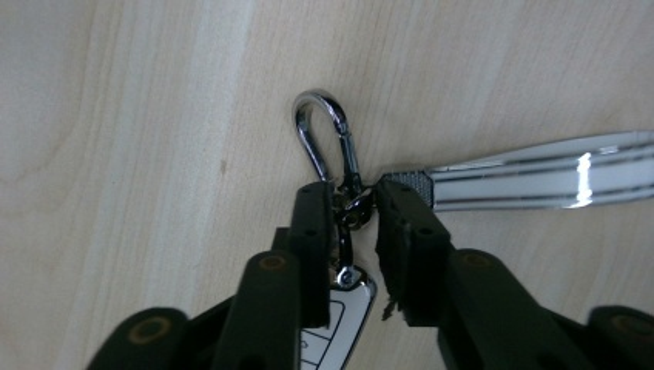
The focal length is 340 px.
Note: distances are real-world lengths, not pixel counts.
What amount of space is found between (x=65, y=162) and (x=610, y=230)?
0.634 feet

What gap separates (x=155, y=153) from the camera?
112 mm

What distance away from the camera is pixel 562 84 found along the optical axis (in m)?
0.109

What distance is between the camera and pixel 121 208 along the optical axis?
0.381 ft

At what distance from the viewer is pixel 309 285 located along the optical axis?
0.072 meters

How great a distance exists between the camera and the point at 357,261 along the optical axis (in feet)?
0.365

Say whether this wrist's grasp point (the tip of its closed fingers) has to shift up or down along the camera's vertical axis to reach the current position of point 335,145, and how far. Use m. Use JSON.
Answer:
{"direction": "up", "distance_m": 0.021}

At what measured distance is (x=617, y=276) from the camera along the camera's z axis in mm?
125

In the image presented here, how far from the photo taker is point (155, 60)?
0.347 feet

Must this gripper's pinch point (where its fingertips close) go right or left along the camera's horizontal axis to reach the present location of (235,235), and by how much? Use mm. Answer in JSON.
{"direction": "left", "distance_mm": 42}

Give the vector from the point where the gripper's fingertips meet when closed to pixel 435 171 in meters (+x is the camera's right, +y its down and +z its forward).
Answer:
(0.027, -0.012, 0.000)

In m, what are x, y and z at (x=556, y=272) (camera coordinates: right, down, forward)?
(0.086, 0.033, 0.124)

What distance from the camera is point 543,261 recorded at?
123 mm

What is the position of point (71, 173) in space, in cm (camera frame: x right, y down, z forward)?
(-8.7, -0.4, 11.3)

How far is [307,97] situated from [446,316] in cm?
7.4

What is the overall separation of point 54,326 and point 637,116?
22.2 centimetres

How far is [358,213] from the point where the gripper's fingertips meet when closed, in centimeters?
1.8

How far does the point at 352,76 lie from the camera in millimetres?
107

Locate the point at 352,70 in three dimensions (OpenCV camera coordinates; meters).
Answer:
(0.008, -0.037, 0.107)

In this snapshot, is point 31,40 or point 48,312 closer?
point 31,40

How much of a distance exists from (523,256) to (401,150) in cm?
6.2

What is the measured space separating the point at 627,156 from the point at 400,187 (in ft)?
0.286

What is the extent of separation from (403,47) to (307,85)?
3.3 cm
